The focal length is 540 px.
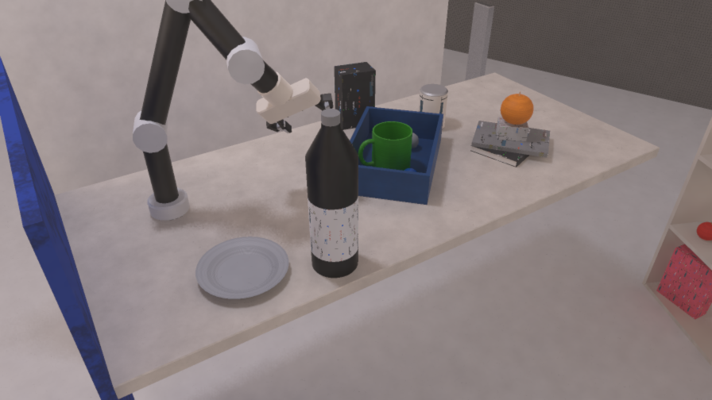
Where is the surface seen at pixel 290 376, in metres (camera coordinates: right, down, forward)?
(-0.229, 0.618, 1.887)

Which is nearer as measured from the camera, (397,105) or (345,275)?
(345,275)

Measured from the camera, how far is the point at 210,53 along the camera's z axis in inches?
60.00

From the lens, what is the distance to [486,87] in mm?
1690

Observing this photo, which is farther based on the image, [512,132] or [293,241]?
[512,132]

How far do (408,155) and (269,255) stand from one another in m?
0.411

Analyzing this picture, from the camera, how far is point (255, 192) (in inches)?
47.83

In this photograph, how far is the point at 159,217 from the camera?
112.0cm

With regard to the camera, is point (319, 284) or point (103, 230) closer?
point (319, 284)

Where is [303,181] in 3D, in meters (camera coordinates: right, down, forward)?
(-0.123, -0.043, 1.252)

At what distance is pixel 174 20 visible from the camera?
926 millimetres

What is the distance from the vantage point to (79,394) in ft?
5.994

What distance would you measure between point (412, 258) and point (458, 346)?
1.080 metres

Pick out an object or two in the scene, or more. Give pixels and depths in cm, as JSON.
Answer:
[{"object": "box", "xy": [511, 131], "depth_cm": 134.2}, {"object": "bottle", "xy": [333, 198], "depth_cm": 88.6}, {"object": "mug", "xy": [389, 148], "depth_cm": 120.8}]

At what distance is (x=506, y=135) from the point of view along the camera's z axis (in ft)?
4.428

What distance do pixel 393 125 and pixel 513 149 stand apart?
307 mm

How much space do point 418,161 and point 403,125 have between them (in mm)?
106

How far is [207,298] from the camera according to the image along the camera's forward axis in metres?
0.947
